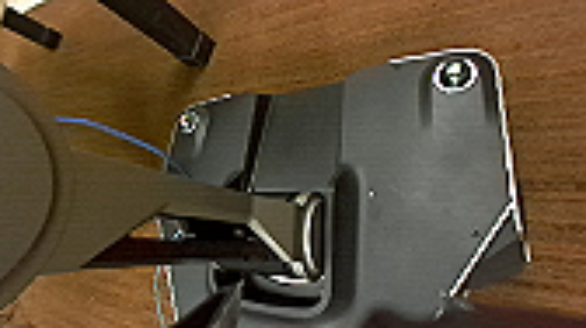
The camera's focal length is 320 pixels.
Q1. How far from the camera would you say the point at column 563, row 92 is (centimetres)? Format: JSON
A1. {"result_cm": 49.9}

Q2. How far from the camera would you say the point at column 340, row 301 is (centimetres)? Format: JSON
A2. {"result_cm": 43.3}

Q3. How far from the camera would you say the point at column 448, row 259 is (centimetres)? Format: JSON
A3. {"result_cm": 39.5}

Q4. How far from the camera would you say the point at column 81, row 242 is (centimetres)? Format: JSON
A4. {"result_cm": 19.0}

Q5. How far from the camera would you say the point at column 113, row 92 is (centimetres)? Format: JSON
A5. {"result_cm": 109.3}

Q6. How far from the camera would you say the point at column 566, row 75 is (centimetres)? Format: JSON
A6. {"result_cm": 50.3}

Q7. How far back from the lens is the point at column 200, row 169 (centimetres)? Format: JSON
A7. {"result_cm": 65.1}

